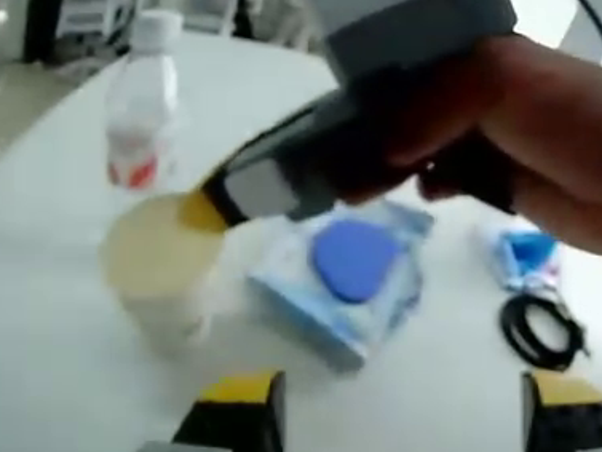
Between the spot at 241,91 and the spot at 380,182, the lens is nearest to the spot at 380,182.
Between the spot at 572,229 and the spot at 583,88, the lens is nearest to the spot at 583,88.
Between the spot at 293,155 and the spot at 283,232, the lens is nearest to the spot at 293,155.
